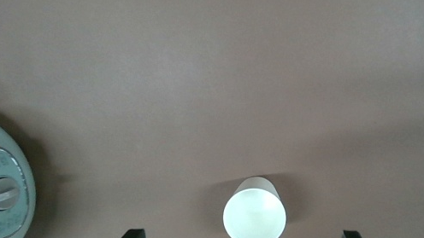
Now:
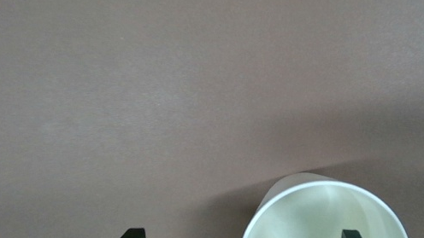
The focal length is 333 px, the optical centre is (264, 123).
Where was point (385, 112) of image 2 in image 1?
[298, 150]
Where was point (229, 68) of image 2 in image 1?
[225, 125]
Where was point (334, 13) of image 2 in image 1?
[277, 102]
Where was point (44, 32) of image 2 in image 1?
[137, 101]
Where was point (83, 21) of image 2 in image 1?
[156, 97]
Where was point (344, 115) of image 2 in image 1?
[279, 150]
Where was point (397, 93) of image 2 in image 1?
[305, 142]
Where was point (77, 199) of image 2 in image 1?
[150, 180]
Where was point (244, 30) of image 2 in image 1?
[233, 107]
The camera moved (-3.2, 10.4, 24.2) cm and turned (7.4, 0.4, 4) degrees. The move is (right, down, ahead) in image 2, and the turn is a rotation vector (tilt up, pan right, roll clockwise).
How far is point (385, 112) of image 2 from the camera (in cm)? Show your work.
Match in image 1: (298, 150)
Lens distortion: small
Corrected for the turn = (298, 150) rotated by (-7.4, -0.4, -4) degrees = (300, 191)
Disparity in x = 300 − 385 = -85 px
Pixels from centre = 300 − 264 = 36 px
Depth = (focal length × move right − pixels from centre × move ahead) ÷ disparity = (333 × (-3.2) − 36 × 24.2) ÷ (-85) = (-1065.6 − 871.2) ÷ (-85) = -1936.8 ÷ (-85) = 22.8 cm
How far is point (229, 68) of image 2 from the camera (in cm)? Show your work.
Match in image 1: (225, 125)
Lens distortion: small
Corrected for the turn = (225, 125) rotated by (-7.4, -0.4, -4) degrees = (224, 171)
Disparity in y = 171 − 68 = 103 px
Pixels from centre = 171 − 123 = 48 px
Depth = (focal length × move down − pixels from centre × move ahead) ÷ disparity = (333 × 10.4 − 48 × 24.2) ÷ 103 = (3463.2 − 1161.6) ÷ 103 = 2301.6 ÷ 103 = 22.3 cm
